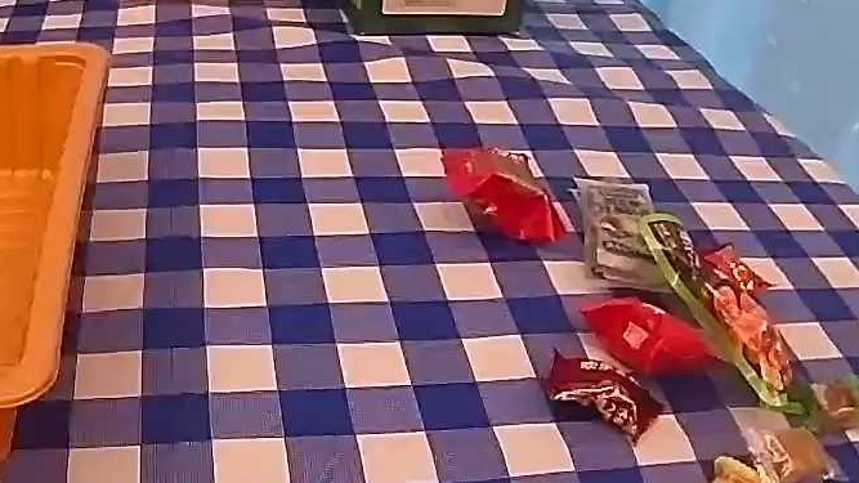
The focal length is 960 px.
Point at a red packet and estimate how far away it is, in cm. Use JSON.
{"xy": [504, 193], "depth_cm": 47.3}
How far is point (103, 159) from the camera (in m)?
0.517
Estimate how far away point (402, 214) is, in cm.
49.8
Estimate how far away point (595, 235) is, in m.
0.466
